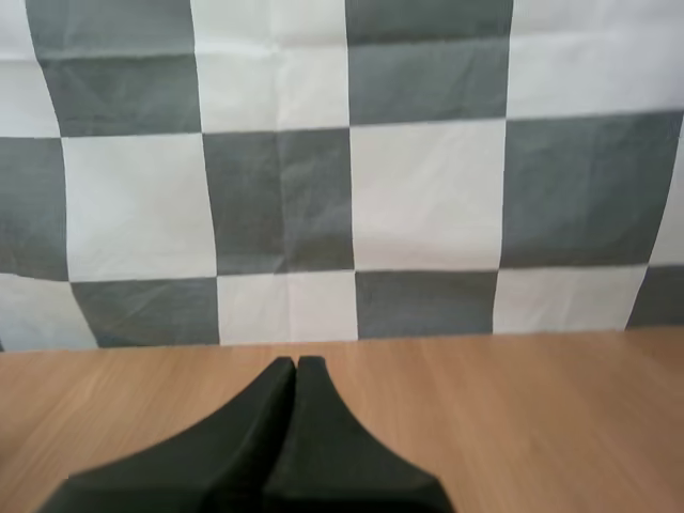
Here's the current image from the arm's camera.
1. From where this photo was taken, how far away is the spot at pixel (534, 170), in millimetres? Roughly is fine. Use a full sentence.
Judging by eye, the spot at pixel (534, 170) is 421 millimeters from the camera.
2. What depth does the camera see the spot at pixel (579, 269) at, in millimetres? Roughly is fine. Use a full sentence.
Judging by eye, the spot at pixel (579, 269) is 449 millimeters from the camera.
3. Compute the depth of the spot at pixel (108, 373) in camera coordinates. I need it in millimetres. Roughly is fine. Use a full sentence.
The distance between the lens and the spot at pixel (108, 373) is 423 millimeters.
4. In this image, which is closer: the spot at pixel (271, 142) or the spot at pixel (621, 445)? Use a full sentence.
Weighing the spot at pixel (271, 142) against the spot at pixel (621, 445) for camera distance, the nearer is the spot at pixel (621, 445).
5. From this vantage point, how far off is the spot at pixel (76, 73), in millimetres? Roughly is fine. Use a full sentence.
The range from the camera to the spot at pixel (76, 73) is 421 millimeters.
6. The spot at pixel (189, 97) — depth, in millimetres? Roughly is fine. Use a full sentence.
In this image, the depth of the spot at pixel (189, 97) is roughly 427 millimeters.
